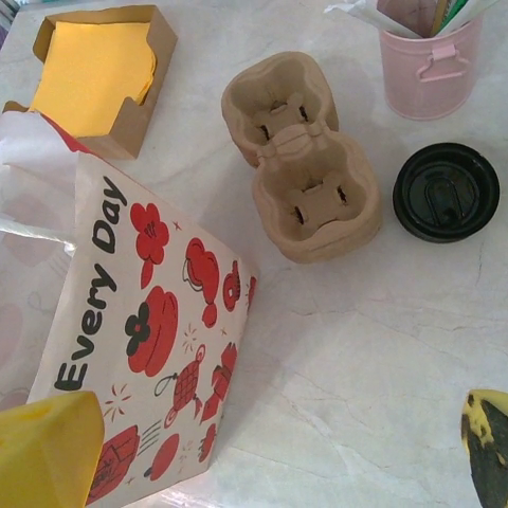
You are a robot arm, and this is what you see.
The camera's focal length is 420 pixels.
[request] Identify which of the red-printed paper bag at column 152, row 318 and the loose black lid at column 447, row 193 is closer to the gripper's fingertips.
[reply] red-printed paper bag
[request] What displacement of the loose black lid at column 447, row 193, in camera-frame left/right, up/down and forward/back, would make it coincide with the pink straw holder at column 428, row 64? Use inches. Count right and down and forward as positive.
[reply] (-1.0, -4.4, -0.9)
